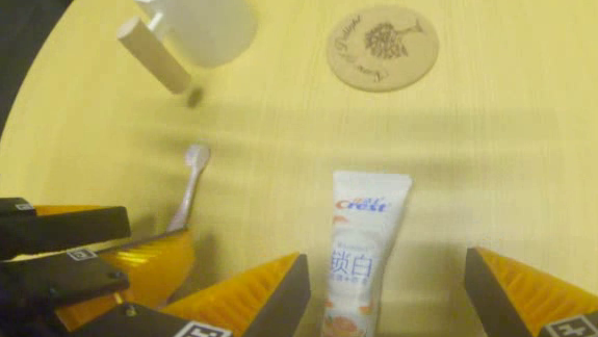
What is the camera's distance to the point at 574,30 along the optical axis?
0.631 ft

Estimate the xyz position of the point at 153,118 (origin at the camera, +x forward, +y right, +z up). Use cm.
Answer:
(30.6, -14.7, 4.8)

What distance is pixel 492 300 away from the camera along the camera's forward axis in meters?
0.111

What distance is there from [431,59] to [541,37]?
0.104m

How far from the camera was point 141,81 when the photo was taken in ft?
1.081

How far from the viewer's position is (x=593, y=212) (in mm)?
162

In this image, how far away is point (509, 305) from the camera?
9.4cm

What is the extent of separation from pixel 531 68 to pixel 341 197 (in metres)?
0.186

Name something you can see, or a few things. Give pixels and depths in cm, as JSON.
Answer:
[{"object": "cup", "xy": [193, 3], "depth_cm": 21.8}, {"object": "toothbrush", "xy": [189, 184], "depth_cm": 26.6}, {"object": "coaster", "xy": [382, 47], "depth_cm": 24.9}, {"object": "toothpaste", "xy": [355, 276], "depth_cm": 19.0}]

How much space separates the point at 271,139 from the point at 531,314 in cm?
21.6

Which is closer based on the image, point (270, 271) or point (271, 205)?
point (270, 271)

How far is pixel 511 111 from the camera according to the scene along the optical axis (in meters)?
0.202

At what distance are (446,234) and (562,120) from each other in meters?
0.129

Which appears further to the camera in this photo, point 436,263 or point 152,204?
point 152,204

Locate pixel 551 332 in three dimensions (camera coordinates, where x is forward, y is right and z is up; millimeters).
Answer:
(63, 63, -58)

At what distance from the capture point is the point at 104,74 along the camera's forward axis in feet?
1.182

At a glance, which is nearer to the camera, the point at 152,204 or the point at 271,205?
the point at 271,205

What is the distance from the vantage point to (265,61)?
0.928 feet
